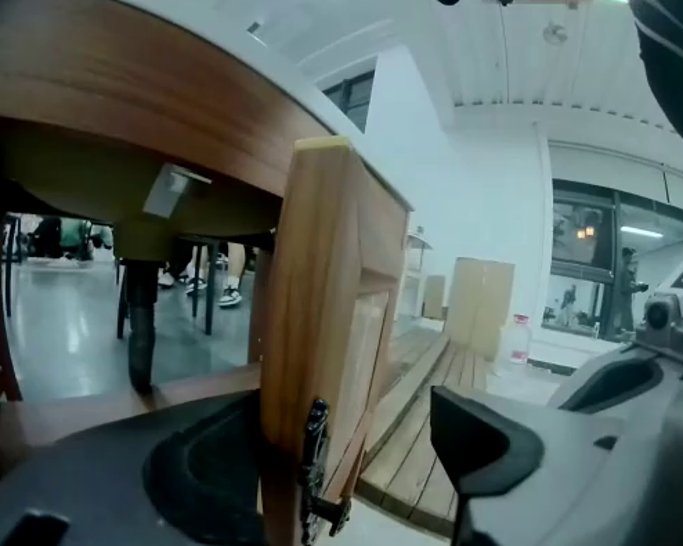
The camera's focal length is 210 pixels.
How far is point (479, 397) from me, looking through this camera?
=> Around 90 centimeters.
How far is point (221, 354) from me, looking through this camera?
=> Around 64 centimeters.
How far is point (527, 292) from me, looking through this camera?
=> Around 162 centimeters.
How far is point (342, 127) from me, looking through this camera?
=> Around 16 centimeters.
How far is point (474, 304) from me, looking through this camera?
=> Around 188 centimeters.
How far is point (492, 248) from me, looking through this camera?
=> Around 185 centimeters.
